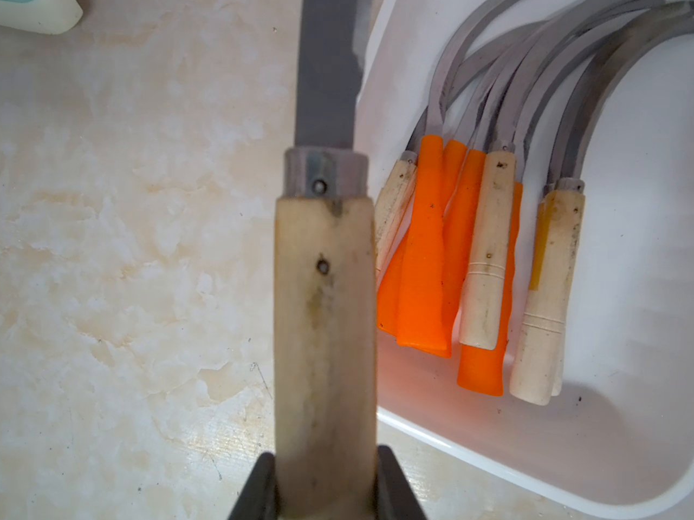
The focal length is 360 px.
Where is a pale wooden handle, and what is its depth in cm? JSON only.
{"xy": [324, 230], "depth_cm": 7.1}
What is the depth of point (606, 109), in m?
0.27
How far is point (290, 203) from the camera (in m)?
0.07
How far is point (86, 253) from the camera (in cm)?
33.1
